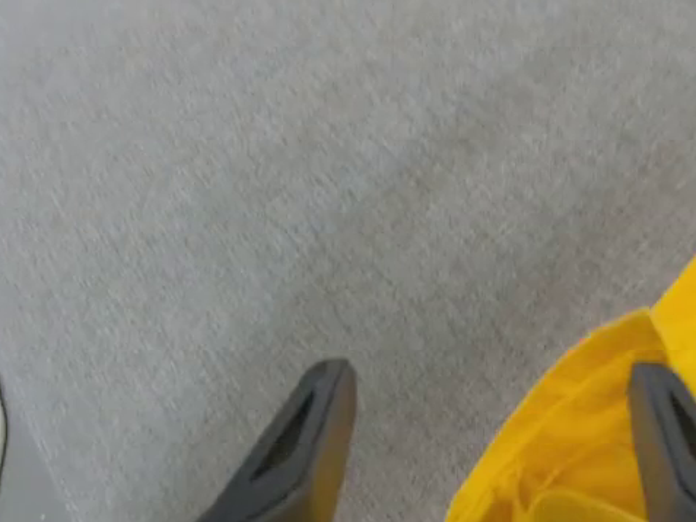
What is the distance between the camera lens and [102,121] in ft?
1.015

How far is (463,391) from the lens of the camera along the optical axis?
189 millimetres

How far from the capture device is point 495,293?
19.8 centimetres

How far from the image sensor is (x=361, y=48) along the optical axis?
0.266 m

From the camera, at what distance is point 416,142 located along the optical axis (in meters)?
0.236

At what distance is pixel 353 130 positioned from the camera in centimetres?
24.8

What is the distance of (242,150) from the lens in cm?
26.5

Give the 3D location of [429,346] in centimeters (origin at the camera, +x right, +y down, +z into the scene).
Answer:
(2.2, 2.4, 19.9)

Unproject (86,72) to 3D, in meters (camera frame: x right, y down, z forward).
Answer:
(-0.107, -0.078, 0.328)

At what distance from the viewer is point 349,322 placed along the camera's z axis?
0.703 ft

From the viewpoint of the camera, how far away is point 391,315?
0.684ft
